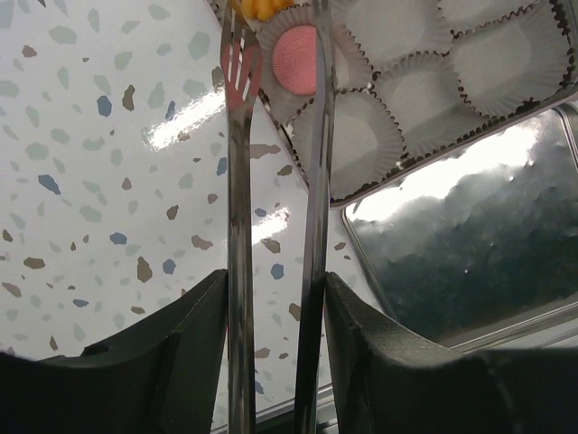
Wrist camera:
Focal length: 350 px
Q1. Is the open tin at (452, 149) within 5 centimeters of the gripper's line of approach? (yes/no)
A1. no

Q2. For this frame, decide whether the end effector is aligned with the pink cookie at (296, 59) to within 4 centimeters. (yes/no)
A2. yes

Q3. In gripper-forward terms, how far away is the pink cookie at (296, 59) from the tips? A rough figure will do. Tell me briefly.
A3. Looks like 16 centimeters.

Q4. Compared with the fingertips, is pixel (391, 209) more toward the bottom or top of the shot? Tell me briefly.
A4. Pixel (391, 209) is closer to the top edge than the fingertips.

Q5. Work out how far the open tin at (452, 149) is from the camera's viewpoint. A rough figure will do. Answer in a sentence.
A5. That's 23 centimeters.

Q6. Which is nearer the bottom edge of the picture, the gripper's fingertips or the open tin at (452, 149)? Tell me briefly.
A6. The gripper's fingertips are nearer the bottom of the picture than the open tin at (452, 149).

